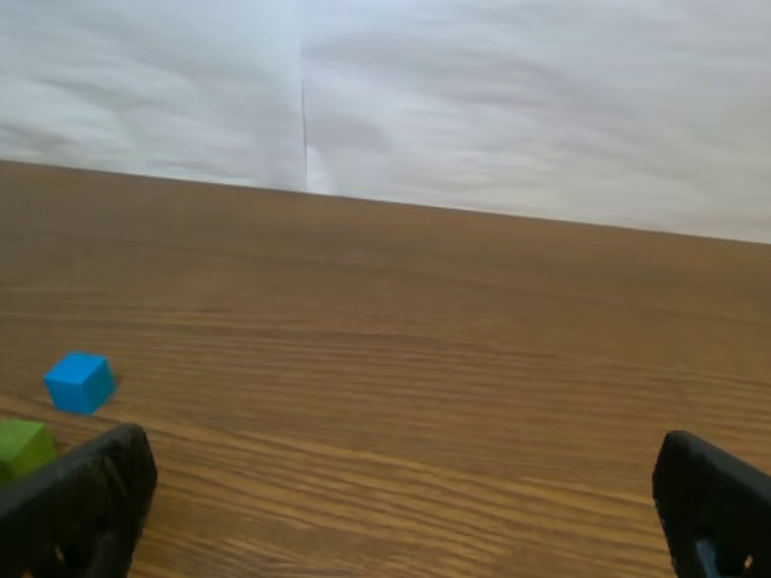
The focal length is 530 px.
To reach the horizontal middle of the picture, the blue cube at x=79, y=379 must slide right.
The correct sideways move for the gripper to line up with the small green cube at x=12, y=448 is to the left.
